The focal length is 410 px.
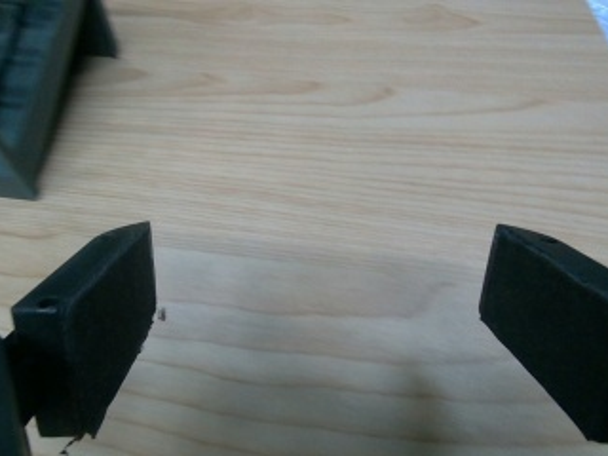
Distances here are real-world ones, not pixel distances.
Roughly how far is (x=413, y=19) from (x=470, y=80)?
0.182 ft

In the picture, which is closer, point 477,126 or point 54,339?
point 54,339

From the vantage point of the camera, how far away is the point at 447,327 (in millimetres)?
130

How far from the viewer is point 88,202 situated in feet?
0.50

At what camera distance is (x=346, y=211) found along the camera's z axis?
0.15m

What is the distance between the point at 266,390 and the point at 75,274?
0.07 metres

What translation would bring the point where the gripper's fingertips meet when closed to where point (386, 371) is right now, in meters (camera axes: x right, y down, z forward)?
(0.023, 0.033, 0.009)

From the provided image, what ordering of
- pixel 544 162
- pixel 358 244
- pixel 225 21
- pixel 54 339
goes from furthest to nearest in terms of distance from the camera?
pixel 225 21 > pixel 544 162 > pixel 358 244 > pixel 54 339

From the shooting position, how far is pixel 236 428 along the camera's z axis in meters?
0.11

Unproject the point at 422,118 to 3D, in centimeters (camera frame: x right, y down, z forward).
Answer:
(5.1, -4.8, 18.3)

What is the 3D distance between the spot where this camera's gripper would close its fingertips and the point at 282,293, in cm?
2.7

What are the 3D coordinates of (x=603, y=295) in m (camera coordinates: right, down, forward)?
(0.047, 0.011, 0.067)

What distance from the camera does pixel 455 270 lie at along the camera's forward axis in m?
0.14

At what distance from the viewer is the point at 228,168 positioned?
164mm

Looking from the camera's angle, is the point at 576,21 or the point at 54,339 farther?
the point at 576,21

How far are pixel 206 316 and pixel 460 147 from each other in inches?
4.80

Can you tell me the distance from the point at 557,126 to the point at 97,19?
8.41 inches

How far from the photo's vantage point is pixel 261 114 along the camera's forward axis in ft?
0.60

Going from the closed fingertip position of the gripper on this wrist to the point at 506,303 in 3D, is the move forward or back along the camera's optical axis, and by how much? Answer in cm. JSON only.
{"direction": "back", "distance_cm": 2.5}

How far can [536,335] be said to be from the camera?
81 mm

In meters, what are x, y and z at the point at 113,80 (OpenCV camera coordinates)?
(-0.093, -0.072, 0.193)

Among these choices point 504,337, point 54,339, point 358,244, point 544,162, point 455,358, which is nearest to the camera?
point 54,339

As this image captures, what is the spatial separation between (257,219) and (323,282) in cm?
3.4

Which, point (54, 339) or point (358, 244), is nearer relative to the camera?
point (54, 339)

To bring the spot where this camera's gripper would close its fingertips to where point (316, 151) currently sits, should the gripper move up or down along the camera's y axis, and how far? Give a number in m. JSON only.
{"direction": "up", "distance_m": 0.040}

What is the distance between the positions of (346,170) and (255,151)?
0.04 meters

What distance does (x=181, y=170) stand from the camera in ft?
0.53
